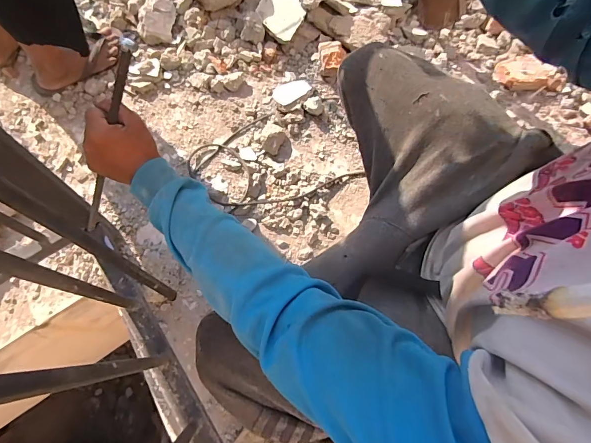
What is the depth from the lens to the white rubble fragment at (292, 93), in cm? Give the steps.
Opposite edges: (272, 99), (311, 86)
Physical size across the line of sight ≈ 10.7 cm
Apparent size = √((311 - 272)² + (99 - 86)²) = 41 px
Focal length ≈ 360 px
Depth = focal length · physical size / apparent size = 360 · 10.7 / 41 = 94.0 cm
